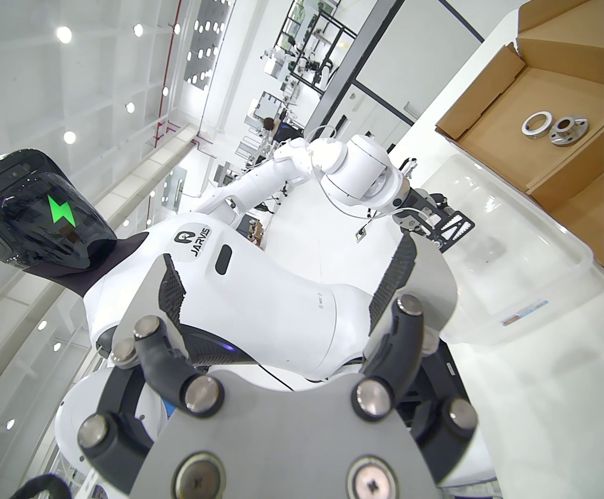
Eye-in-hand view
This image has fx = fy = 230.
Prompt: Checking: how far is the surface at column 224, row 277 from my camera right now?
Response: 39.0 centimeters

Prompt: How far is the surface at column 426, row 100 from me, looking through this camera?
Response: 86.1 centimeters

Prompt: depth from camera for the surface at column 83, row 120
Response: 317.9 centimeters

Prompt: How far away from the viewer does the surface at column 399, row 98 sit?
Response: 85.8 centimeters

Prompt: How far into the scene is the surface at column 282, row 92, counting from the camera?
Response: 396.9 centimeters

